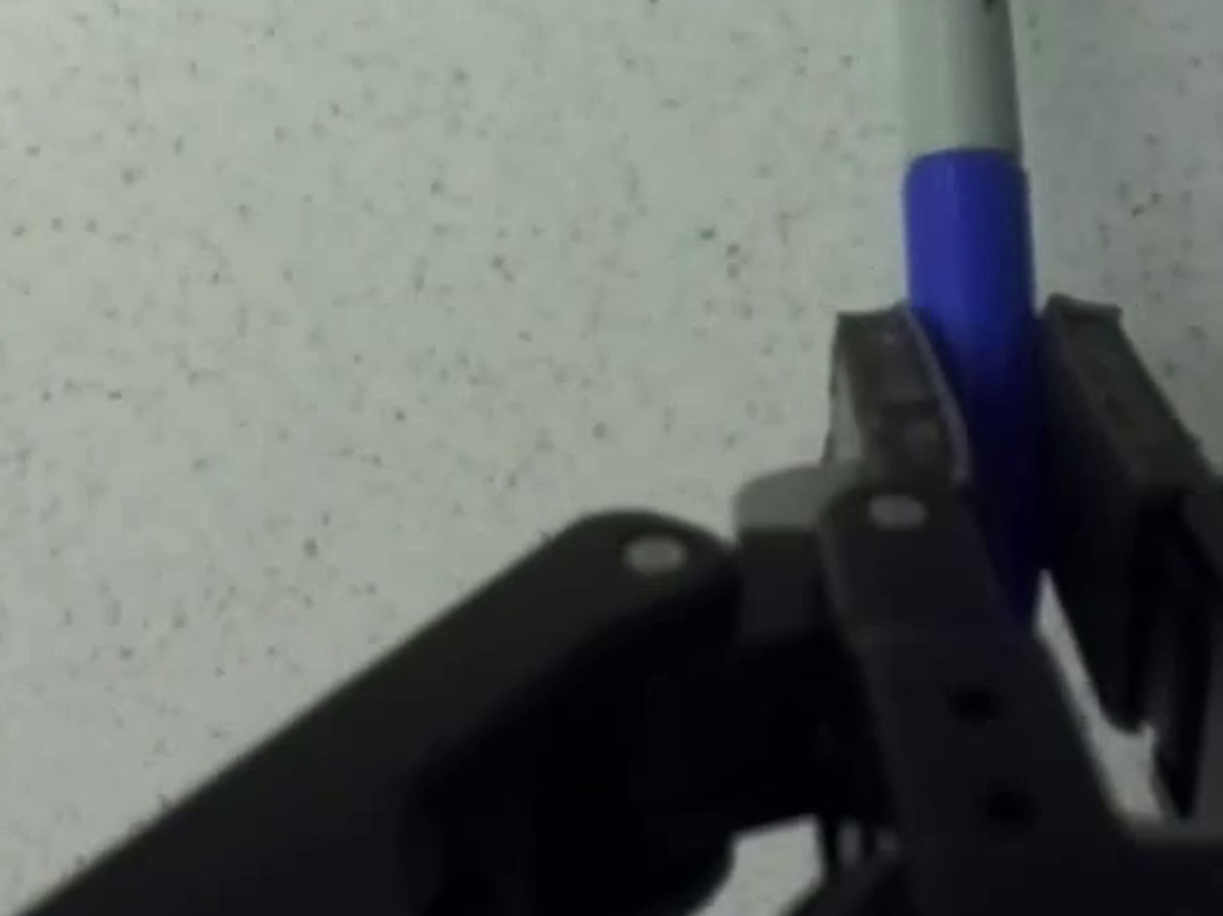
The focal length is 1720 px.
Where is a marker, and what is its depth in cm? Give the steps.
Pixel: (966, 221)
Endpoints: (898, 38), (1010, 32)
Size in pixels = √((1010 - 898)² + (38 - 32)²) = 112 px
Real size ≈ 1.2 cm
Depth = focal length × real size / size in pixels = 1720 × 1.2 / 112 = 18.4 cm
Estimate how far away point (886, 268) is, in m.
0.224
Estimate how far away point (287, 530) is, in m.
0.253
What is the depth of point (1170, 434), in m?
0.143
